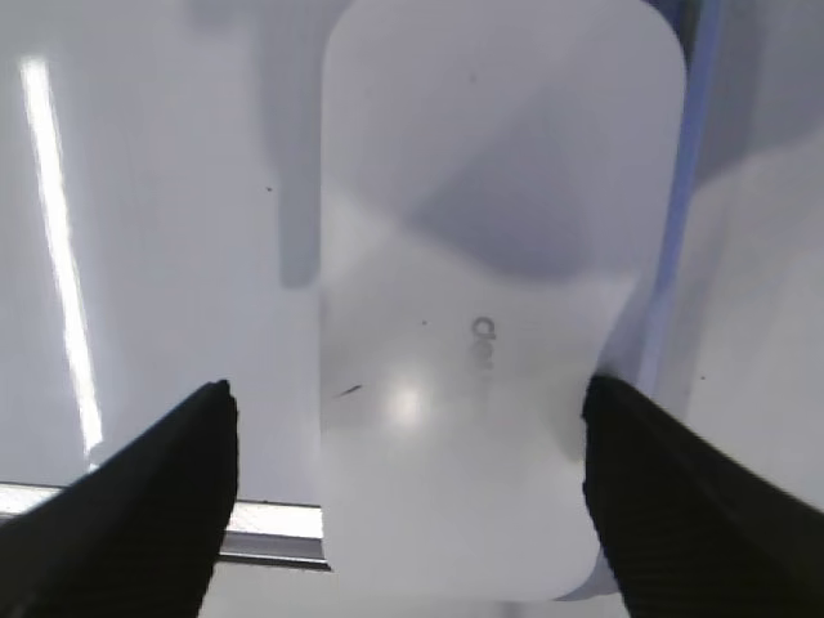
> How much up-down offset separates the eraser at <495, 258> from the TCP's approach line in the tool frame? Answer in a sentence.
In the end effector frame, the vertical misalignment between the approach axis and the eraser at <495, 258> is 3.0 cm up.
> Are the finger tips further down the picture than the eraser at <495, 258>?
Yes.
